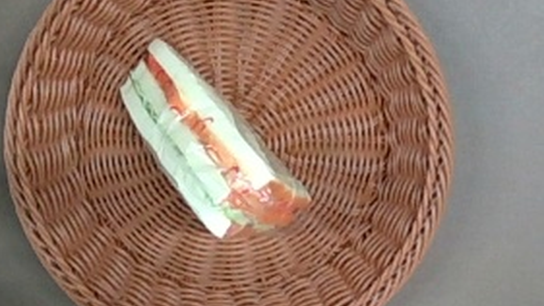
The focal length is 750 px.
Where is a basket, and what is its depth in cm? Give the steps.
Location: (80, 61)
Edges: (4, 140), (453, 140)
Size in the image = 453 - 4 = 449 px
Physical size ≈ 29.4 cm
Distance from the camera = focal length × physical size / size in the image = 750 × 29.4 / 449 = 49.1 cm
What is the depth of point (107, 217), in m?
0.547
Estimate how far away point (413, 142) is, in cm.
50.6
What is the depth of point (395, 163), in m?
0.525
